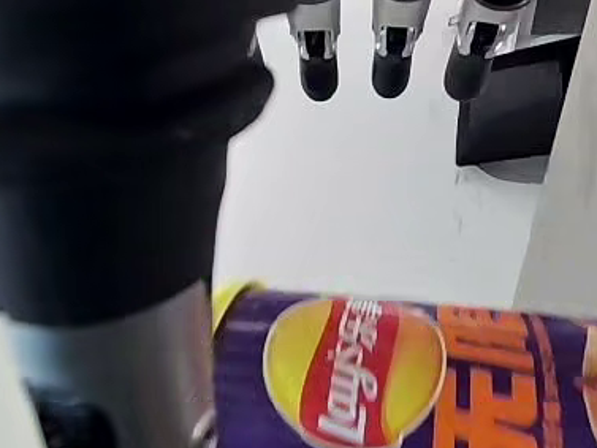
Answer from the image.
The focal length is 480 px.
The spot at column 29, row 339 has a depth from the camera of 6.4 cm.
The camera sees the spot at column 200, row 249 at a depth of 6.6 cm.
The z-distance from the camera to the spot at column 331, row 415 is 9.7 cm.
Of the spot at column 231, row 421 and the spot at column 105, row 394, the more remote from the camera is the spot at column 231, row 421.
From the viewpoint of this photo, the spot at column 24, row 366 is 6.8 cm away.
